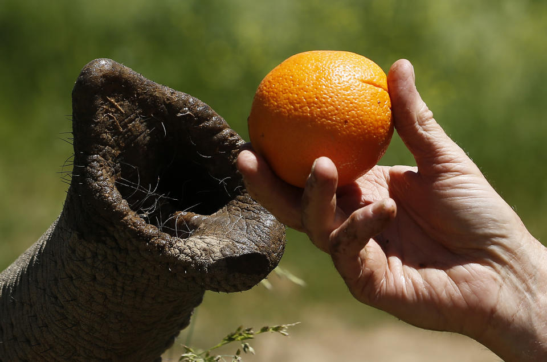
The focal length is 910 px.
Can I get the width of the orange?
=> 0.080 m.
